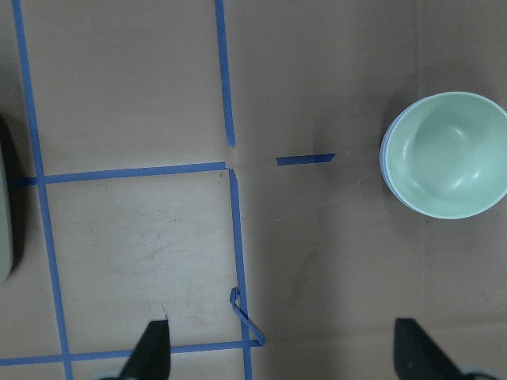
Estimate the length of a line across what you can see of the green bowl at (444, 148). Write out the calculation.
Actual span ≈ 13.6 cm
Edges: (443, 93), (443, 218)
Span in the image = 218 − 93 = 125 px
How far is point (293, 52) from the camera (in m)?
0.45
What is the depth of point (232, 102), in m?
0.45
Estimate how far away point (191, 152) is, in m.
0.46
